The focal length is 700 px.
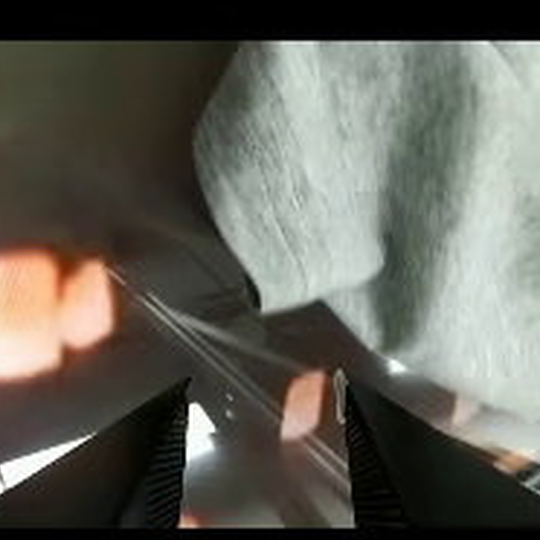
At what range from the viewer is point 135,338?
0.743ft

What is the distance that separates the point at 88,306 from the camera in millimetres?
212

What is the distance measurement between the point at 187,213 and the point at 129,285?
0.095ft

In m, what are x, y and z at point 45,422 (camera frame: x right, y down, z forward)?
(-0.072, 0.049, 0.219)

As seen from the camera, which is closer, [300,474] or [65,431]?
[65,431]

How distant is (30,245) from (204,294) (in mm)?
64

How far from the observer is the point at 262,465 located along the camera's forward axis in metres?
0.29

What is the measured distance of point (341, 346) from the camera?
28.9cm

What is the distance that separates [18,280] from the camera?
19.6cm

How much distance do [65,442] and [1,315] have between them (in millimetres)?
55

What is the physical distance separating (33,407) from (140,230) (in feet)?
0.21

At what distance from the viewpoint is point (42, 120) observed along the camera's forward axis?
0.18 metres

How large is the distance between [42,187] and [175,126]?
0.04m

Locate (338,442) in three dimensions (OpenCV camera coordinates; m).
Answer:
(0.031, 0.079, 0.317)

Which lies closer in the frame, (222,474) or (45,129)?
(45,129)

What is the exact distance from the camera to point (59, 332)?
0.687ft

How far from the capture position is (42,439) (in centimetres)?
22.1

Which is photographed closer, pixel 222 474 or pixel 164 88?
pixel 164 88

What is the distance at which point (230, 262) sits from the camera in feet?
0.78

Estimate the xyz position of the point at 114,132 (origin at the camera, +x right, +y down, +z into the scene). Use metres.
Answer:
(-0.043, -0.038, 0.195)

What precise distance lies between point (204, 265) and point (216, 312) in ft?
0.07
